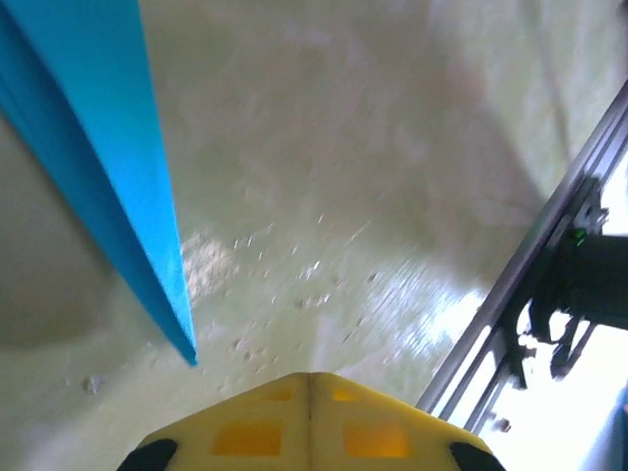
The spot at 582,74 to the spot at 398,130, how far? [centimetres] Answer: roughly 26.6 centimeters
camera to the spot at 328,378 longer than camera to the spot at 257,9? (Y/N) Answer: N
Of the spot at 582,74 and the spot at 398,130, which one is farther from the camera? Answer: the spot at 582,74
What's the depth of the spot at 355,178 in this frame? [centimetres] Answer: roughly 16.3 centimeters
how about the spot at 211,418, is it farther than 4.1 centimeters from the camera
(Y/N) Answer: Y
